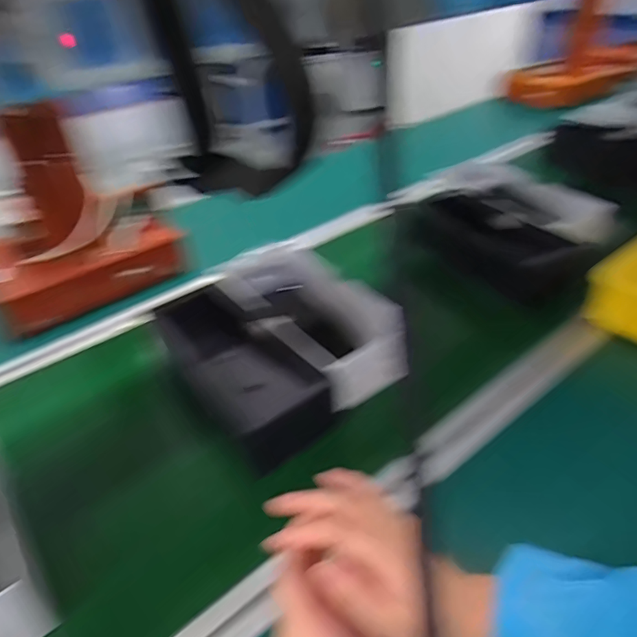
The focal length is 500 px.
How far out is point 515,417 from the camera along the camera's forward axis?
0.58 m

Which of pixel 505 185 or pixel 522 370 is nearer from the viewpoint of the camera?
pixel 522 370

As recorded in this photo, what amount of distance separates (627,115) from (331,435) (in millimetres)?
914

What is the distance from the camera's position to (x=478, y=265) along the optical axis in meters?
0.77

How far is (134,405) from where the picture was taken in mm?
795

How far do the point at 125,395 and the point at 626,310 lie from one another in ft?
2.34

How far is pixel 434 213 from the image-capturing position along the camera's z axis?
0.78 meters

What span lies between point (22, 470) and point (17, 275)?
0.28 m

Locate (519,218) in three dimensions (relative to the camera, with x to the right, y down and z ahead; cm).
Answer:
(29.6, -14.7, 73.0)

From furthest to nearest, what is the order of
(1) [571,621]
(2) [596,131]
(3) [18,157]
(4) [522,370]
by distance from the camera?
(2) [596,131], (3) [18,157], (4) [522,370], (1) [571,621]

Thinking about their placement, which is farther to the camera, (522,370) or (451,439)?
(451,439)

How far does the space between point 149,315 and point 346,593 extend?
16.51 inches

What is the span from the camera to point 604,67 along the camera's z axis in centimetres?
147.5

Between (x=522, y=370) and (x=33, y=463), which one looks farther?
(x=33, y=463)

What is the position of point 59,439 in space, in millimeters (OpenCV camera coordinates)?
(-388, 181, 742)

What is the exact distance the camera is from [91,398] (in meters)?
0.77

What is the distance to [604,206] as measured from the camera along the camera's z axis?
0.76 metres

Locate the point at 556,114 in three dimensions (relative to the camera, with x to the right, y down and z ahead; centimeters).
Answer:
(52.9, -45.4, 110.3)

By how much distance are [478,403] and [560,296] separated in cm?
22.0

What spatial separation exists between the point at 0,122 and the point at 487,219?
2.227 ft

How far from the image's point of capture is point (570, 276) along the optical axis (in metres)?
0.68

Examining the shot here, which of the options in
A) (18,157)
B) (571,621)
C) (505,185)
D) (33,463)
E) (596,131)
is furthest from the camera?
(596,131)

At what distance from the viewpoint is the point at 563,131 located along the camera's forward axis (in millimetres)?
1106
